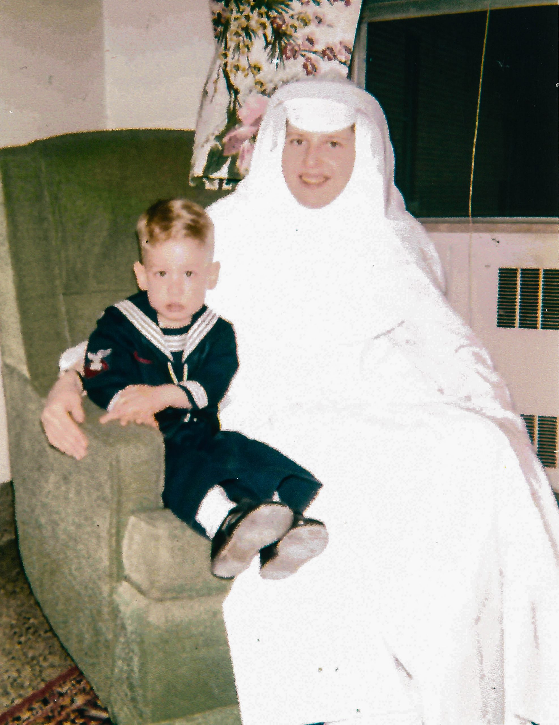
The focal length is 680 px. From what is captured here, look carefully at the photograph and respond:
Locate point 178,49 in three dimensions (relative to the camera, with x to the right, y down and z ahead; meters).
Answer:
(-0.36, -1.11, 2.42)

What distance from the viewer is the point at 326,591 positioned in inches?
51.7

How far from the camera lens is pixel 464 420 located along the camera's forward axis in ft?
4.38

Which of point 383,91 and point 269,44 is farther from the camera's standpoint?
point 383,91

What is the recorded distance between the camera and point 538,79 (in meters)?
4.58

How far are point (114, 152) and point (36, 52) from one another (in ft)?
2.07

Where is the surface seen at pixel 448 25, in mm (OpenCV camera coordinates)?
(1783, -3544, 7203)

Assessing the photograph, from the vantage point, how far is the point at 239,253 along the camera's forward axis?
1633 millimetres

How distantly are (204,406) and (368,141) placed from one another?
2.38 ft

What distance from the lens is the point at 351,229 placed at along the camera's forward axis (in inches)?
62.7

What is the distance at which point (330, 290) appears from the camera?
158cm

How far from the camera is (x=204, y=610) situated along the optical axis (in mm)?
1298

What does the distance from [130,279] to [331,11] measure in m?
0.95

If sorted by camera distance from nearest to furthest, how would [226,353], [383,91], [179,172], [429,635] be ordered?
[429,635]
[226,353]
[179,172]
[383,91]

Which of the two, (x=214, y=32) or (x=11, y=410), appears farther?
(x=214, y=32)

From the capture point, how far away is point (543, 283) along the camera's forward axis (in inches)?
86.7

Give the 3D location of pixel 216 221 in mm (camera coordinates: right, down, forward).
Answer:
(-153, -343, 1659)

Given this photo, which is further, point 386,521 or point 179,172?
point 179,172

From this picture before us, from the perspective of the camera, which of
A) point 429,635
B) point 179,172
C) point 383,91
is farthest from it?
point 383,91

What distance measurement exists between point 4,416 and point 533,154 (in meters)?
5.61

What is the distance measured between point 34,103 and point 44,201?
0.70m

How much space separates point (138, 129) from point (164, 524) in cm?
115

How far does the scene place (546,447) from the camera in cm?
228
